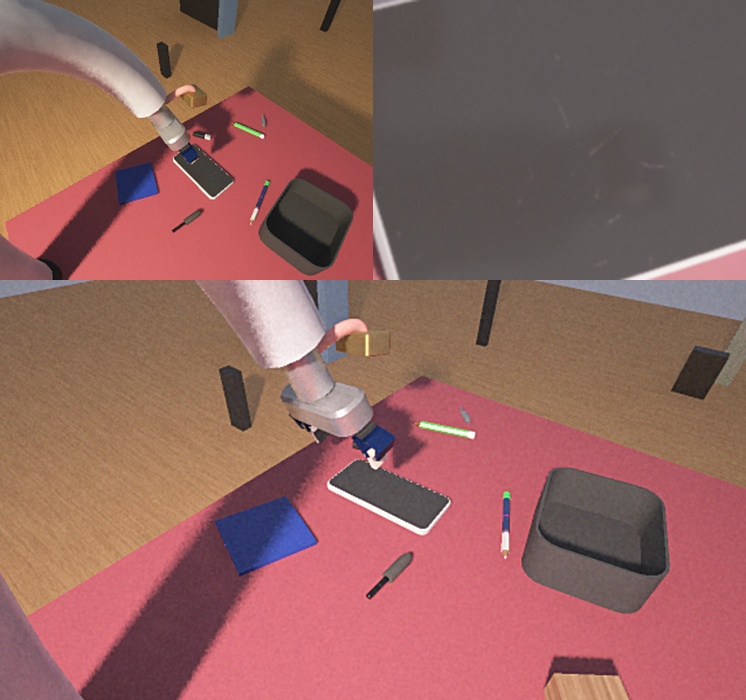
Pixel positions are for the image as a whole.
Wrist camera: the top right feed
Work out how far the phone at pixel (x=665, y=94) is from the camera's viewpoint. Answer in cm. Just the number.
15.5

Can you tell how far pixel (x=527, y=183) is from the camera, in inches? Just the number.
5.9

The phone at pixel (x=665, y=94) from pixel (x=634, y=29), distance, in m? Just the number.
0.015

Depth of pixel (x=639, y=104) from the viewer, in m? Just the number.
0.154

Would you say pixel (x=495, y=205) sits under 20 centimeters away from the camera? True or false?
True

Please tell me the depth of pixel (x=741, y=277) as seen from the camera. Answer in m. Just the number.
0.175

